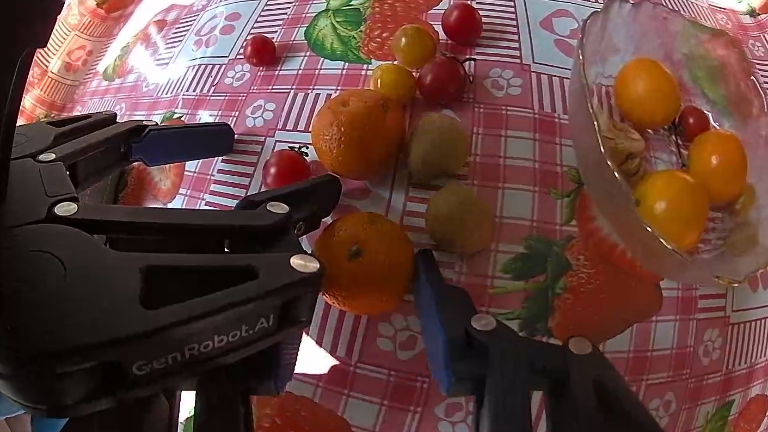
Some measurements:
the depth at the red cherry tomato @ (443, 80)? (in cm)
14.1 cm.
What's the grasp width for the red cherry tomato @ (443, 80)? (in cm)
2.1 cm.
